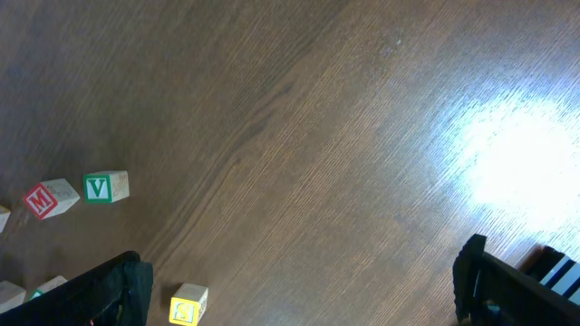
Wrist-cam up/down from the gripper axis toward the small block seen at (190, 298) - down
fingertip closer (the red-faced cube seen at (53, 196) or the green-faced cube seen at (105, 184)) - the green-faced cube
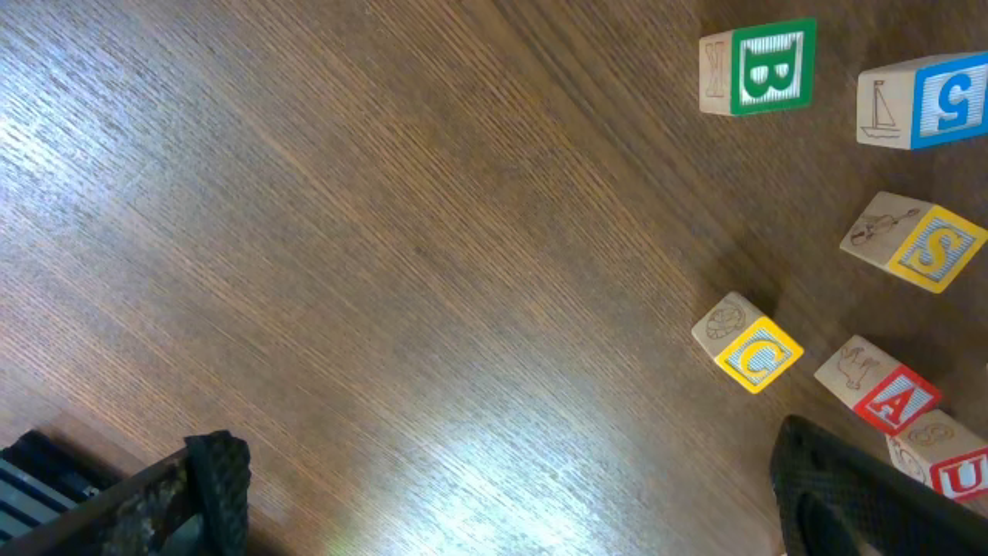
Wrist-cam up/down from the gripper axis toward the small block seen at (920, 94) - up
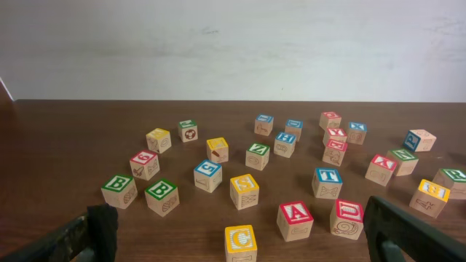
Wrist-cam up/down from the gripper axis toward the cube seen at (346, 215) - down
